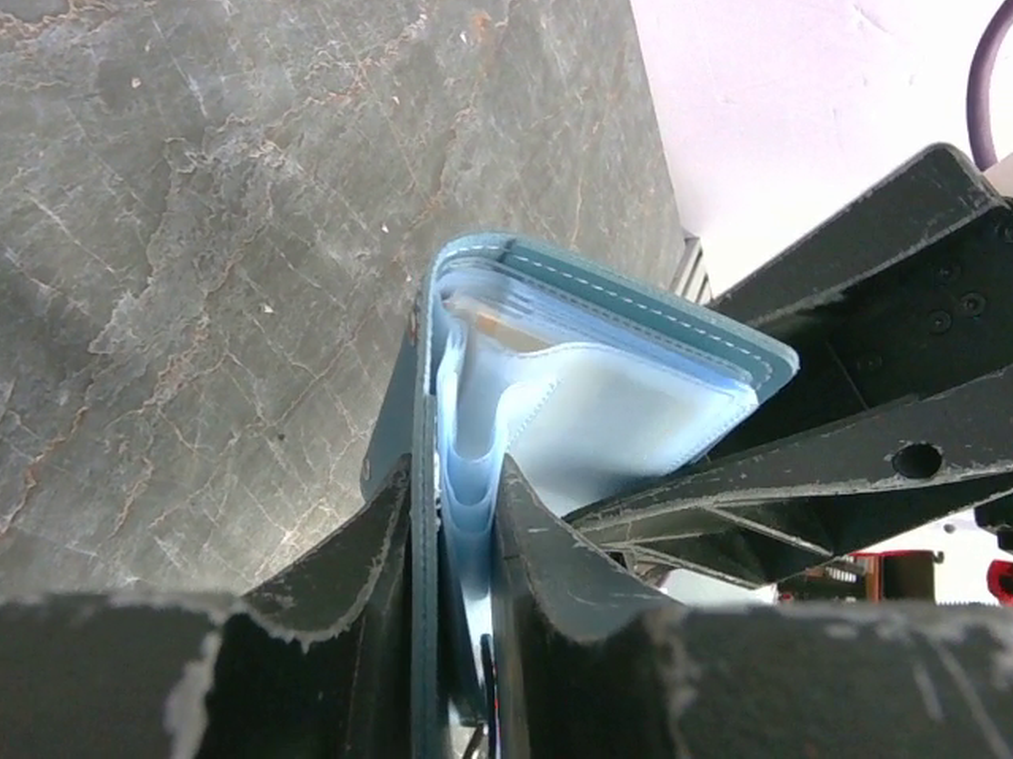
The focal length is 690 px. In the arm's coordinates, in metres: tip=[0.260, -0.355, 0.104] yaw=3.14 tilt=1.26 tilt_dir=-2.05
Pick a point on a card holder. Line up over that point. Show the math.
Card holder: pixel (606, 379)
Where the gripper would land: (194, 467)
Offset right in the picture ≈ -0.002 m
Offset up in the picture ≈ 0.016 m
Picture right, in the arm's axes = (cos(yaw), sin(yaw)) = (cos(3.14), sin(3.14)) = (-1.000, 0.002)
Picture up, in the arm's axes = (-sin(yaw), cos(yaw)) = (-0.002, -1.000)
Move = offset right · picture right + offset up · picture up = -0.002 · (-1.000, 0.002) + 0.016 · (-0.002, -1.000) = (0.002, -0.016) m
Target = tip + move = (0.260, -0.355) + (0.002, -0.016) = (0.262, -0.371) m
Length of the move = √(0.002² + (-0.016)²) = 0.016 m
Lined up before moving (within 0.02 m)? 0.016 < 0.02, so yes
